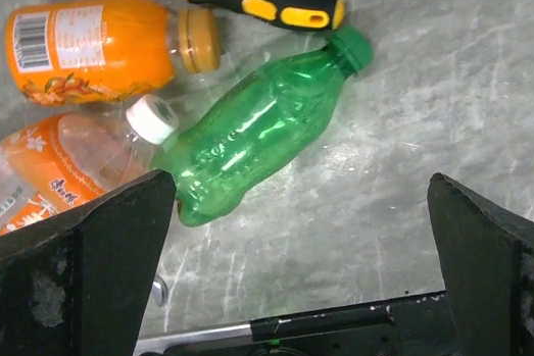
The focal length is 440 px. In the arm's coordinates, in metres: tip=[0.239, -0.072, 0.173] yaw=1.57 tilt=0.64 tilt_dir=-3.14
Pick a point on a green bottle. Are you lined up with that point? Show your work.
Green bottle: pixel (269, 117)
Spot straight below the gripper: (309, 106)
Offset right in the picture ~ -0.025 m
Offset up in the picture ~ -0.006 m
Picture right, in the arm's axes = (cos(yaw), sin(yaw)) = (cos(1.57), sin(1.57)) = (0.001, 1.000)
Picture up, in the arm's axes = (-sin(yaw), cos(yaw)) = (-1.000, 0.001)
Move = offset right * picture right + offset up * picture up = -0.025 * (0.001, 1.000) + (-0.006) * (-1.000, 0.001) = (0.006, -0.025) m
New position = tip + move = (0.239, -0.072) + (0.006, -0.025) = (0.245, -0.097) m
Length of the move = sqrt(0.006**2 + (-0.025)**2) = 0.026 m
Lined up (within 0.02 m)? 0.026 >= 0.02, so no
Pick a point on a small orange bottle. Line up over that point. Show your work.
Small orange bottle: pixel (94, 49)
Spot straight below the gripper: (309, 106)
Offset right in the picture ~ -0.122 m
Offset up in the picture ~ 0.035 m
Picture right, in the arm's axes = (cos(yaw), sin(yaw)) = (cos(1.57), sin(1.57)) = (0.001, 1.000)
Picture up, in the arm's axes = (-sin(yaw), cos(yaw)) = (-1.000, 0.001)
Move = offset right * picture right + offset up * picture up = -0.122 * (0.001, 1.000) + 0.035 * (-1.000, 0.001) = (-0.035, -0.122) m
New position = tip + move = (0.239, -0.072) + (-0.035, -0.122) = (0.204, -0.194) m
Length of the move = sqrt((-0.035)**2 + (-0.122)**2) = 0.127 m
Lined up already (within 0.02 m)? 0.127 >= 0.02, so no
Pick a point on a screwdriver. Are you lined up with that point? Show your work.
Screwdriver: pixel (292, 3)
Spot straight below the gripper: (309, 106)
Offset right in the picture ~ -0.011 m
Offset up in the picture ~ 0.061 m
Picture right, in the arm's axes = (cos(yaw), sin(yaw)) = (cos(1.57), sin(1.57)) = (0.001, 1.000)
Picture up, in the arm's axes = (-sin(yaw), cos(yaw)) = (-1.000, 0.001)
Move = offset right * picture right + offset up * picture up = -0.011 * (0.001, 1.000) + 0.061 * (-1.000, 0.001) = (-0.061, -0.011) m
New position = tip + move = (0.239, -0.072) + (-0.061, -0.011) = (0.178, -0.083) m
Length of the move = sqrt((-0.061)**2 + (-0.011)**2) = 0.062 m
Lined up (within 0.02 m)? 0.062 >= 0.02, so no
